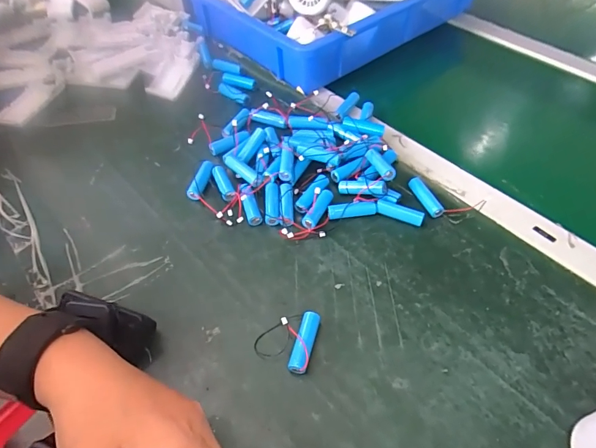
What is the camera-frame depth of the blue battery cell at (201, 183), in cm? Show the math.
Opposite edges: (210, 161), (191, 199)
True span across the line of sight ≈ 4.7 cm
Span in the image = √((210 - 191)² + (199 - 161)²) = 42 px
Focal length ≈ 400 px
Distance from the camera = focal length × true span / span in the image = 400 × 4.7 / 42 = 44.8 cm
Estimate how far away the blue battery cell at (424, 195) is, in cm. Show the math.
Opposite edges: (411, 178), (440, 217)
True span across the line of sight ≈ 5.1 cm
Span in the image = √((440 - 411)² + (217 - 178)²) = 49 px
Distance from the camera = focal length × true span / span in the image = 400 × 5.1 / 49 = 41.6 cm
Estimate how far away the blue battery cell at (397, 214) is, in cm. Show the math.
Opposite edges: (376, 205), (423, 221)
True span across the line of sight ≈ 5.2 cm
Span in the image = √((423 - 376)² + (221 - 205)²) = 50 px
Distance from the camera = focal length × true span / span in the image = 400 × 5.2 / 50 = 41.6 cm
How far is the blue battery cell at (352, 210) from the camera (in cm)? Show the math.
Opposite edges: (327, 212), (377, 207)
True span across the line of sight ≈ 5.1 cm
Span in the image = √((377 - 327)² + (212 - 207)²) = 50 px
Distance from the camera = focal length × true span / span in the image = 400 × 5.1 / 50 = 40.8 cm
